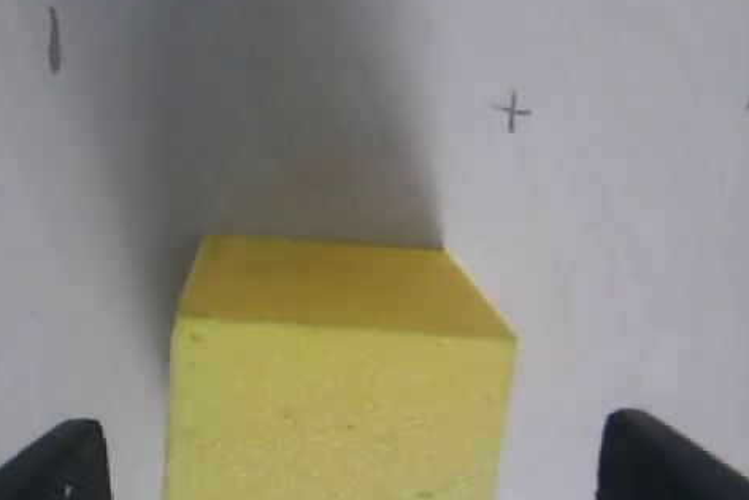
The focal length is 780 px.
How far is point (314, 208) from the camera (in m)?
0.190
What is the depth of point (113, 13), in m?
0.176
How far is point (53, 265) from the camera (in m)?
0.188
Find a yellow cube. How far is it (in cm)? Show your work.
Pixel: (341, 372)
Endpoints: (171, 426), (499, 443)
Apparent size = √((499 - 171)² + (443 - 426)²) = 328 px
Physical size ≈ 5.8 cm
Distance = focal length × physical size / apparent size = 780 × 5.8 / 328 = 13.8 cm
